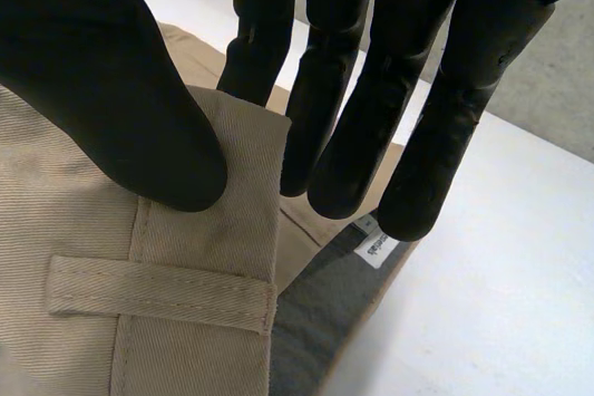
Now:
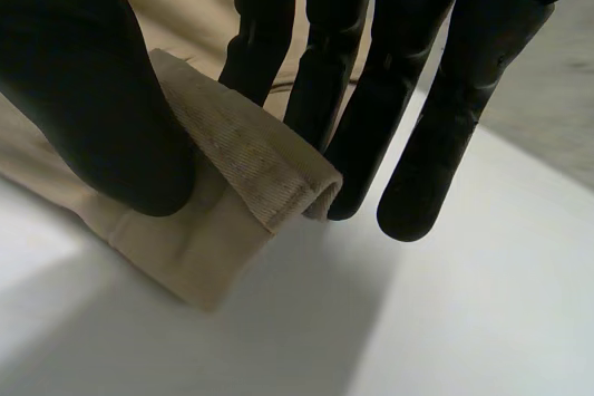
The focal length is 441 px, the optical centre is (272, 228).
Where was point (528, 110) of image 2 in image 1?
out of view
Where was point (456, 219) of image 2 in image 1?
[562, 253]
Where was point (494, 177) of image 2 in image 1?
[587, 205]
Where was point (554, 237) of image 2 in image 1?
out of view
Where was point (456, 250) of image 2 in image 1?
[566, 281]
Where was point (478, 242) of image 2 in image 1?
[583, 273]
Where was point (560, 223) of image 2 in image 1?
out of view
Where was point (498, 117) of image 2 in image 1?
[585, 139]
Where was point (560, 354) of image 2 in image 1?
out of view
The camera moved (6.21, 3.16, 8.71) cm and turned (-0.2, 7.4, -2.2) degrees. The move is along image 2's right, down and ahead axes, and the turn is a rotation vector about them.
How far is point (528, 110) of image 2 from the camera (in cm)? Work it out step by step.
Same point in image 1: out of view, so can't triangulate
Depth by eye ~ 52.8 cm
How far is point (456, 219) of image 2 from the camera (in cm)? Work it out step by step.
Same point in image 1: (562, 253)
Lens distortion: small
With the camera's turn undone = (562, 253) rotated by (0.2, -7.4, 2.2) degrees = (485, 259)
Parallax in y = 259 - 219 = 40 px
Pixels from centre = 259 - 228 = 31 px
Depth = (focal length * move down - pixels from centre * move ahead) / parallax = (441 * 3.16 - 31 * 8.71) / 40 = (1393.56 - 270.01) / 40 = 1123.55 / 40 = 28.1 cm
